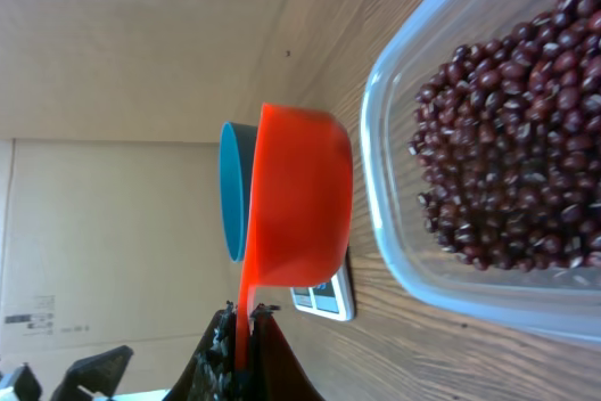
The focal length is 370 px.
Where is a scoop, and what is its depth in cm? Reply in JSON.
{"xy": [297, 235], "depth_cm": 9.2}
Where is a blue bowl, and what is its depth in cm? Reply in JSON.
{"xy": [237, 133], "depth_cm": 38.4}
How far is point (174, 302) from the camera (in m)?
1.165
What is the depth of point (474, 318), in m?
0.218
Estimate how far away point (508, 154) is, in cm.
14.4
